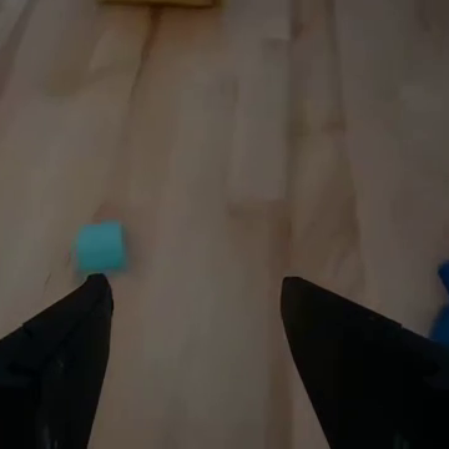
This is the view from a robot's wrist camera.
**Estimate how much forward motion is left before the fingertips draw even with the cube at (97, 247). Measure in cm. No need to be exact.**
14

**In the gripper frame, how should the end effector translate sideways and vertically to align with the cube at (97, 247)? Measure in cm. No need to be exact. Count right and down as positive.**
(-5, 4)

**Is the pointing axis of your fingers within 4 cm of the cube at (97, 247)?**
no

